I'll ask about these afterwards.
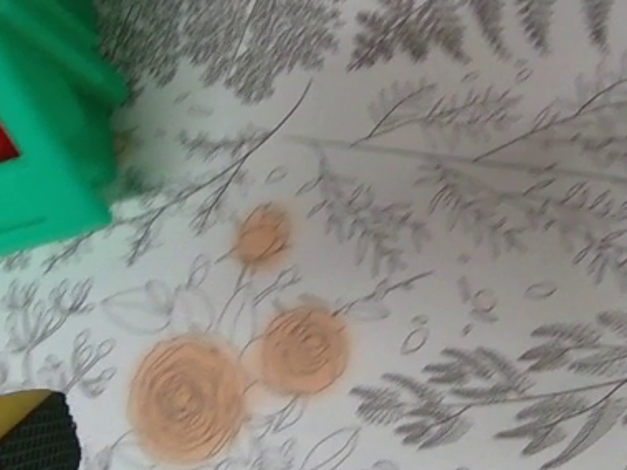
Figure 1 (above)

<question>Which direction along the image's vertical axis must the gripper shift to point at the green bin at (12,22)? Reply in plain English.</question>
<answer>In the gripper's camera frame, the direction toward the green bin at (12,22) is up.</answer>
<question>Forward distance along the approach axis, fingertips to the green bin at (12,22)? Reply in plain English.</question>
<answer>Looking down the gripper's axis, the fingertips are behind the green bin at (12,22) by 10.3 cm.</answer>
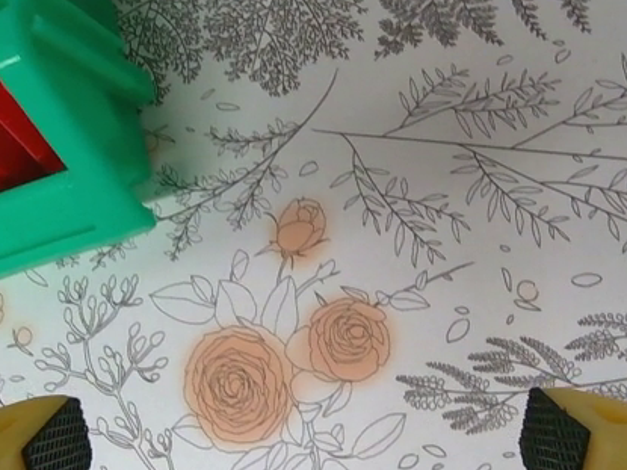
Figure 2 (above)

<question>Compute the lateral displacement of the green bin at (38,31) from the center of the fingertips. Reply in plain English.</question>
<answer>The left/right gap between the gripper fingers and the green bin at (38,31) measures 6.8 cm to the left.</answer>
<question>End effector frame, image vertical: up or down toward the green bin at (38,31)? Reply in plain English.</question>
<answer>For the jaws to point directly at the green bin at (38,31), the camera frame direction is up.</answer>
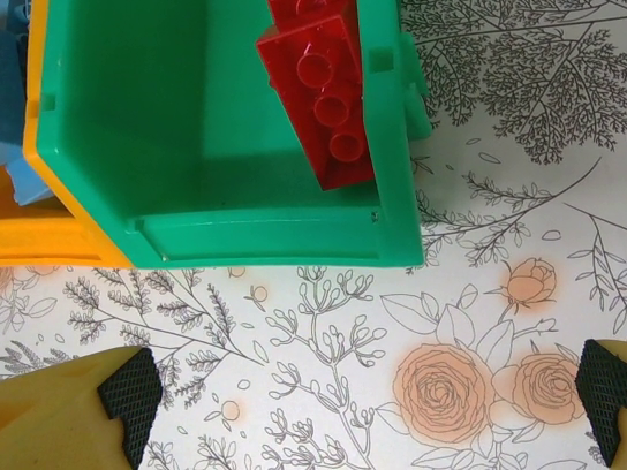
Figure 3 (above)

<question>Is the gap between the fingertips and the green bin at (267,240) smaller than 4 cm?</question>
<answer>No</answer>
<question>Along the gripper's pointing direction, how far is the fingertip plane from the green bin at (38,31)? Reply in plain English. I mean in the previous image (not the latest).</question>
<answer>The fingertips would draw even with the green bin at (38,31) after a forward move of 8.6 cm.</answer>
